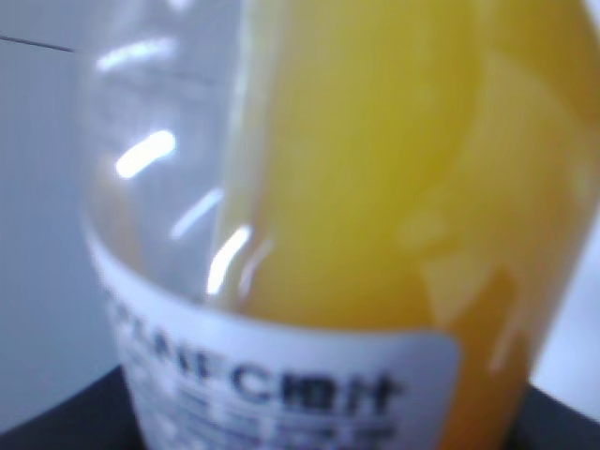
the spot at [13, 90] depth: 0.266 m
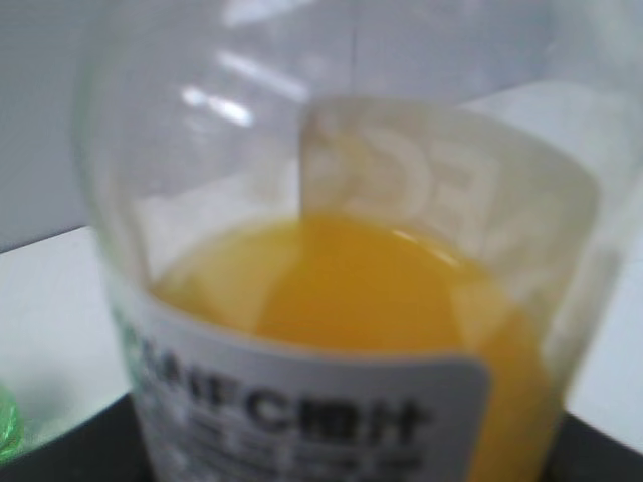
the spot at [54, 307] depth: 0.297 m
